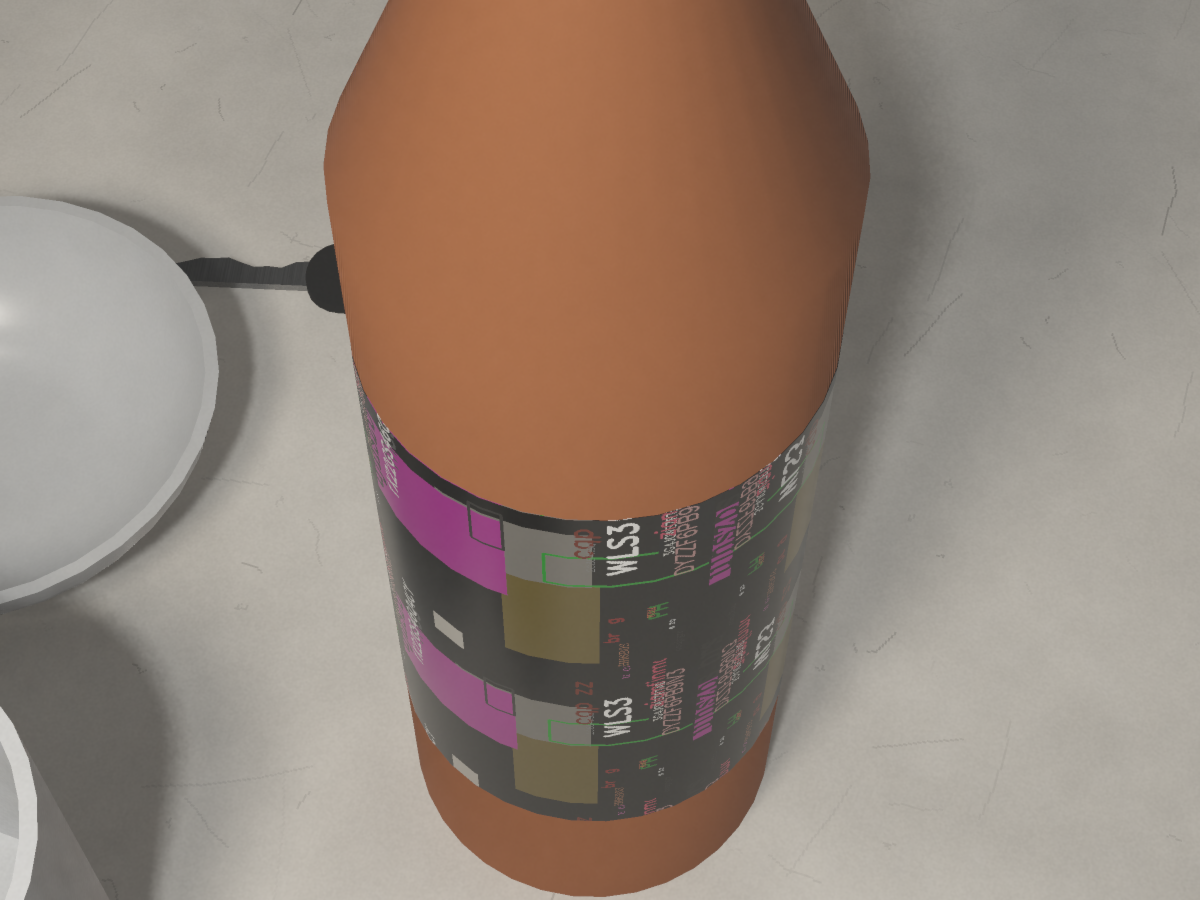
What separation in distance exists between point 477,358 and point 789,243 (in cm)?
4.3

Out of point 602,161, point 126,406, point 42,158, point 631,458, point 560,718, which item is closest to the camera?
point 602,161

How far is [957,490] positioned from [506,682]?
0.166 metres

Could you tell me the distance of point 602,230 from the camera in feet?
0.816

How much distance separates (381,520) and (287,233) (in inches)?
7.41

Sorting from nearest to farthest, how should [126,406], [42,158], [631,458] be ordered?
[631,458]
[126,406]
[42,158]

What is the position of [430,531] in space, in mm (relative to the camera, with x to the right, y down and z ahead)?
(-26, 13, 312)

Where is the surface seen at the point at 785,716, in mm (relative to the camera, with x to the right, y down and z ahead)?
(40, 58, 439)

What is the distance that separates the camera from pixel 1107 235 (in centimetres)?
51.3

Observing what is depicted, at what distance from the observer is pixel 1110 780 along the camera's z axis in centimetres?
43.1

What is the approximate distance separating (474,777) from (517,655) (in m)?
0.061

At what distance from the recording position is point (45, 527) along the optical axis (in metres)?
0.459

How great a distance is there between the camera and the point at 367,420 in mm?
311

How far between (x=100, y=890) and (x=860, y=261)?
9.46 inches

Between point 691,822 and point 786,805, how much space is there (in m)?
0.037

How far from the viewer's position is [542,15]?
0.235 metres

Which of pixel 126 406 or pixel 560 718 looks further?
pixel 126 406

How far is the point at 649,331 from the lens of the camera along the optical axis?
0.257m

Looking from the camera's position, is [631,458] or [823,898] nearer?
[631,458]

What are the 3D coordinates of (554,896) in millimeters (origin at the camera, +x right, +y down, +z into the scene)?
(-9, 92, 416)

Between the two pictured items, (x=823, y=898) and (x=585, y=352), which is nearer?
(x=585, y=352)

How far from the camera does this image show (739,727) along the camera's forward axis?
0.374m

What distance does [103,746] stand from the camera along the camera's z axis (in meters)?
0.434
